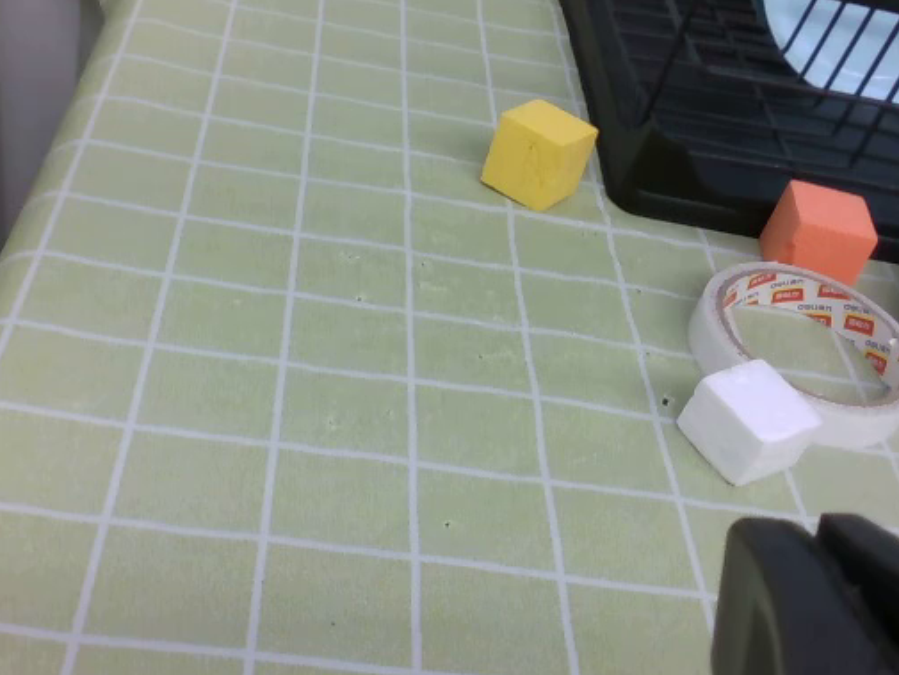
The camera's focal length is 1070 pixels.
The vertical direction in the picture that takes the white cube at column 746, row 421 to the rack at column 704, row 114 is up.
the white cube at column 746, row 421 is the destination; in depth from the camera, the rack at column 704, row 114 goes closer
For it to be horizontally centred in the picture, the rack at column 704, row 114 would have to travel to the left.
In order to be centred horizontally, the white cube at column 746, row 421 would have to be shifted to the left.
